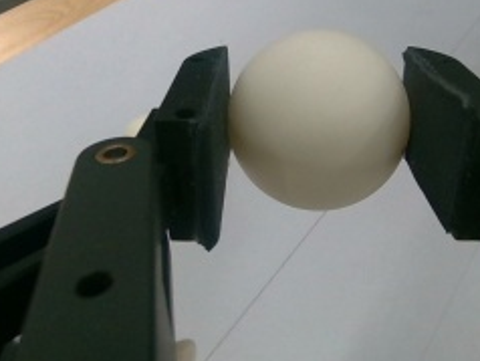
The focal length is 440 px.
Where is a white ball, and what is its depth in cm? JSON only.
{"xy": [319, 109], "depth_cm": 9.7}
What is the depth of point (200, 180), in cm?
8.4
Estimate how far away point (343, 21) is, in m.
0.443
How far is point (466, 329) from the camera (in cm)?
25.0
